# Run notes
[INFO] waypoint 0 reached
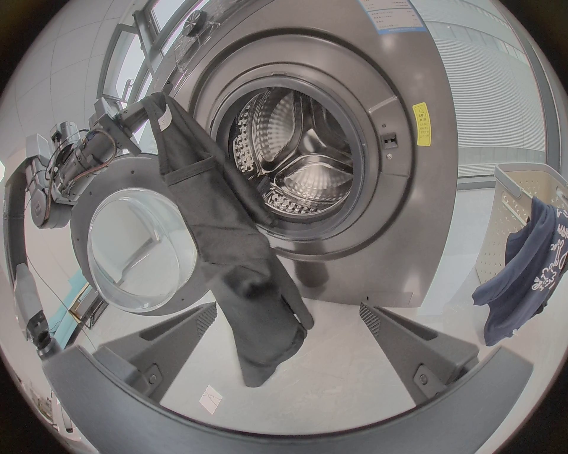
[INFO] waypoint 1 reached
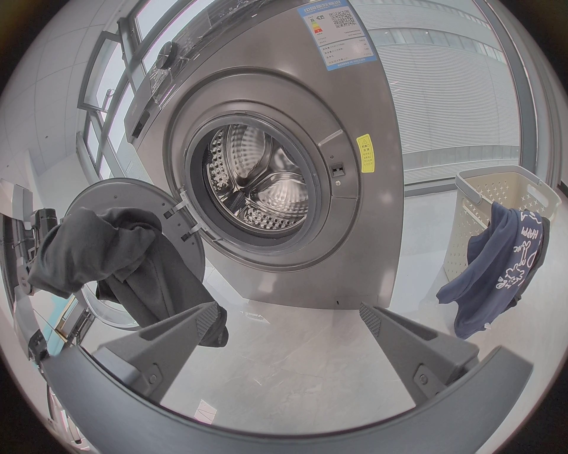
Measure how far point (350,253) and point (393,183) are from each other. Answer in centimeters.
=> Roughly 16.4 centimeters
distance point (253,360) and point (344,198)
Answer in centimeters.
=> Roughly 57.8 centimeters
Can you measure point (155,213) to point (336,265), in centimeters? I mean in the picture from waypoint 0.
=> Roughly 44.7 centimeters
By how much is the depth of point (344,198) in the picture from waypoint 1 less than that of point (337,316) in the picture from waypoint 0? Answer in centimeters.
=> 19.7 centimeters
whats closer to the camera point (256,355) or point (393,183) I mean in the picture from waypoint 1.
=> Point (393,183)
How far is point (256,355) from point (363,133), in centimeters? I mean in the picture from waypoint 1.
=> Roughly 66.0 centimeters
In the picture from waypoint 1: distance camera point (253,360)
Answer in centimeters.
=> Roughly 41.9 centimeters
